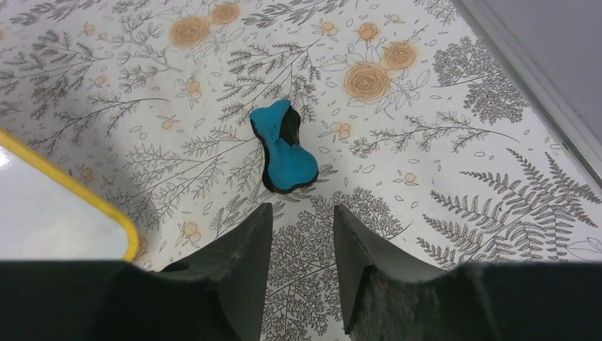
Which way is the blue eraser from the gripper, left or right?
Answer: Left.
What's the z-distance of the blue eraser from the camera? In centimetres, please. Roughly is fine. Don't use digits.
Answer: Twenty-two centimetres.
